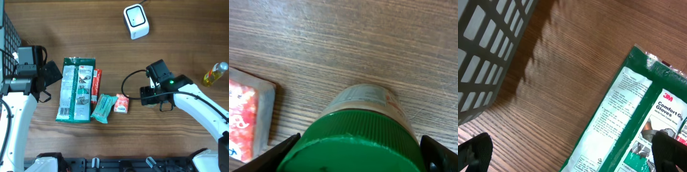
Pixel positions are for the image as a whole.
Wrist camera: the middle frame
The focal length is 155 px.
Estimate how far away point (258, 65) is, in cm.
14.1
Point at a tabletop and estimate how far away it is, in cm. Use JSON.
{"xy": [409, 33], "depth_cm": 11.9}
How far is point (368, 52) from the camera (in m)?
0.127
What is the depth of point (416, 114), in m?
0.134
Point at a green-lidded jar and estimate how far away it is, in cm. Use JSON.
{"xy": [367, 102], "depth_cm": 8.7}
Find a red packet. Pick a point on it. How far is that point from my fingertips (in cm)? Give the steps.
Where the fingertips would meet: at (360, 142), depth ≈ 9.5 cm
Red packet: at (233, 114), depth ≈ 12.3 cm
Forward = object depth − fingertip depth = 12.3 − 9.5 = 2.8 cm
Right of the fingertips ≈ -10.2 cm
Down from the fingertips ≈ -1.1 cm
Total distance = √(forward² + right² + down²) = √(2.8² + (-10.2)² + (-1.1)²) = 10.6 cm
